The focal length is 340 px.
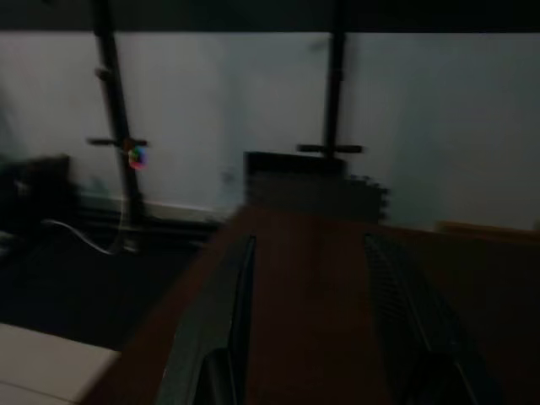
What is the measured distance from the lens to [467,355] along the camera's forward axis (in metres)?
0.066

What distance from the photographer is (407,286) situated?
80 millimetres

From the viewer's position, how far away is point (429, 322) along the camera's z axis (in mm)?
71

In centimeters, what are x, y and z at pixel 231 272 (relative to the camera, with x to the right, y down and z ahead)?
(-1.0, 1.7, 8.5)

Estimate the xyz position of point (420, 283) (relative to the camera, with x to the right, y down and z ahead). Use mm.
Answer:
(35, 19, 82)

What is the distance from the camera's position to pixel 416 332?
2.78 inches

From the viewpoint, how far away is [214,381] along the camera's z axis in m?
0.065

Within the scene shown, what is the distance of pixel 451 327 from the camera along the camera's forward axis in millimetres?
71

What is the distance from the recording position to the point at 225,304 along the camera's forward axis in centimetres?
7.5

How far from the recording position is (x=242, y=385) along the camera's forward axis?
75 millimetres

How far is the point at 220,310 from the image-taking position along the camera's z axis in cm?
7.4
